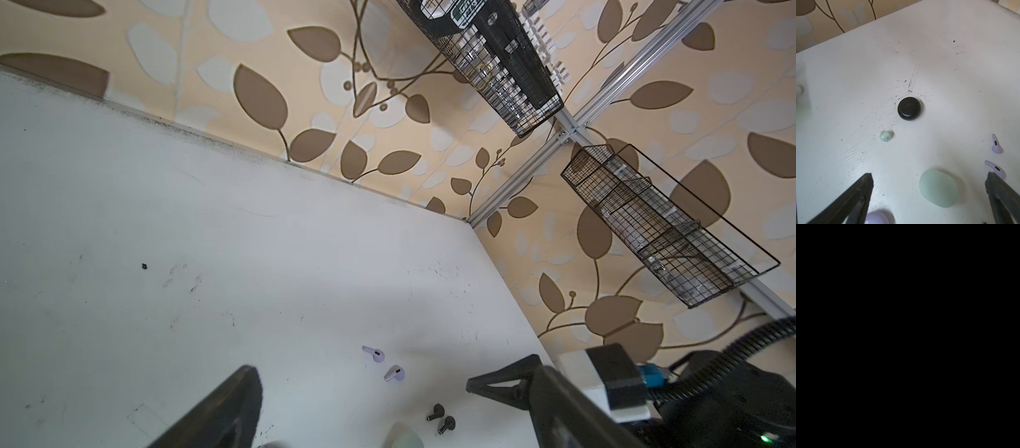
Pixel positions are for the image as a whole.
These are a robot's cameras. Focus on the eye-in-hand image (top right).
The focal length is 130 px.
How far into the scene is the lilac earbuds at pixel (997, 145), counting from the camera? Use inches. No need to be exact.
8 inches.
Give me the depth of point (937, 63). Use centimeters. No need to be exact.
32 centimeters.
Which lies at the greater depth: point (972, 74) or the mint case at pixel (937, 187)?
Point (972, 74).
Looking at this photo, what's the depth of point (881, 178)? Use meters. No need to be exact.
0.23 meters.
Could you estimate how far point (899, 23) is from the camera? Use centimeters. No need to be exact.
44 centimeters.
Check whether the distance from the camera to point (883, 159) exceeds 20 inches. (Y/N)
N.
